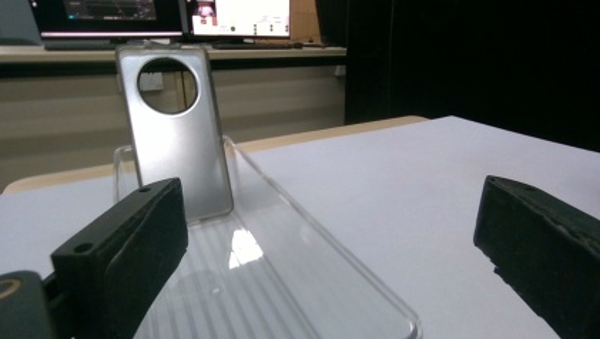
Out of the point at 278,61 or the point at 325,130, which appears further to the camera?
the point at 278,61

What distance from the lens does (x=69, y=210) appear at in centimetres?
31.7

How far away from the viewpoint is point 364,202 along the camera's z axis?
34.2cm

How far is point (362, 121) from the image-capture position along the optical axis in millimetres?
1640

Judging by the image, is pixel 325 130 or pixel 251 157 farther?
pixel 325 130

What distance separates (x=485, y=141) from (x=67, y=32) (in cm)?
168.7

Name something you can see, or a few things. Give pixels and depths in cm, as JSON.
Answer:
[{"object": "plate", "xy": [281, 254], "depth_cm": 22.5}, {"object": "tray", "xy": [282, 284], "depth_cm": 22.5}]

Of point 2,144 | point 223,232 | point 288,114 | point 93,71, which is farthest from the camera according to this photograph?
point 288,114

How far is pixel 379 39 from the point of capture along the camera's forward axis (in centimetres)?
148.0

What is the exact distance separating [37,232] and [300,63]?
1174 mm

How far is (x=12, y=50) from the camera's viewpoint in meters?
1.288

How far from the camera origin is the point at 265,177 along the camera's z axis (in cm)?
22.4

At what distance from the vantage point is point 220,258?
0.251 meters

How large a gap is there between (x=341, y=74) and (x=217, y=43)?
768 mm

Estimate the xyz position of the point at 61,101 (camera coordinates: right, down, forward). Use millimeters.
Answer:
(-915, -260, 1178)

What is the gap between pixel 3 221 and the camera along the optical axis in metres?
0.296

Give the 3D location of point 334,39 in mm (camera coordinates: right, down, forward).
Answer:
(249, -947, 2239)

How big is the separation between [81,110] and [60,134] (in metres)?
0.125
